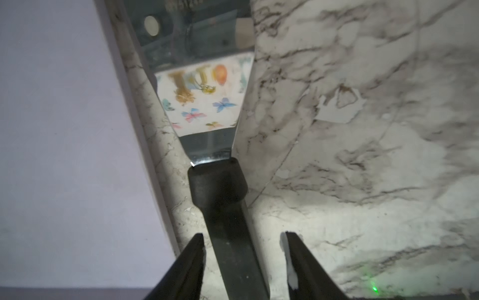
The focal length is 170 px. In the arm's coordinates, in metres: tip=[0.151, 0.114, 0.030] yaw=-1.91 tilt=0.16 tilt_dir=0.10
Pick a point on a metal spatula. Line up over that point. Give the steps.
Metal spatula: at (190, 78)
Going straight down, the gripper lands at: (242, 240)
Error right in the image ≈ -0.023 m
Error up in the image ≈ 0.082 m
Image right, in the arm's axes = (cos(yaw), sin(yaw)) = (cos(-1.91), sin(-1.91)) = (-0.333, -0.943)
Image up, in the arm's axes = (-sin(yaw), cos(yaw)) = (0.943, -0.333)
Move = error right × image right + error up × image up = -0.023 × (-0.333, -0.943) + 0.082 × (0.943, -0.333) = (0.085, -0.006) m
New position = tip + move = (0.151, 0.114) + (0.085, -0.006) = (0.236, 0.108) m
Length of the move = √(0.085² + (-0.006)²) = 0.085 m
Lined up already (within 0.02 m)? 0.085 ≥ 0.02, so no
